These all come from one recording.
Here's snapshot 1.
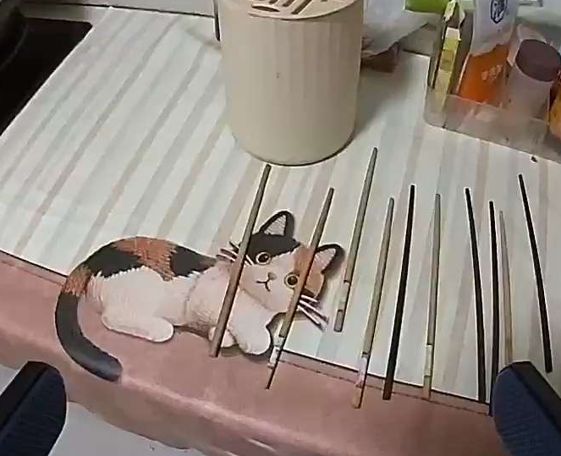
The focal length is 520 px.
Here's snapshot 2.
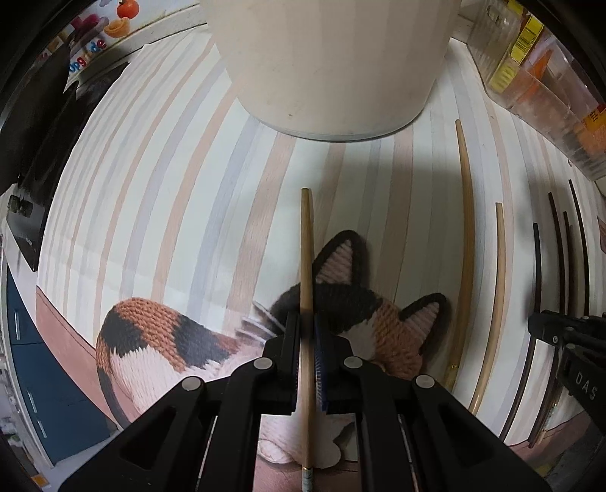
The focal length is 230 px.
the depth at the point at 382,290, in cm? 13.7 cm
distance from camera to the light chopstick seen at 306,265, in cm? 13.8 cm
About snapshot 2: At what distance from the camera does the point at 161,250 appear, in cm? 15.5 cm
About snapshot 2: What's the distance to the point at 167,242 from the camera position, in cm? 15.5 cm
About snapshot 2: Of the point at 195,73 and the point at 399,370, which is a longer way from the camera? the point at 195,73
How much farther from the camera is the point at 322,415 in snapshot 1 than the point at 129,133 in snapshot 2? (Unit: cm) 24.6 cm
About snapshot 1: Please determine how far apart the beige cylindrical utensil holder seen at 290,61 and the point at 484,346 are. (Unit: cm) 32.1 cm
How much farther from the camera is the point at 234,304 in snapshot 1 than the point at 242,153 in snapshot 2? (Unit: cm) 32.6 cm
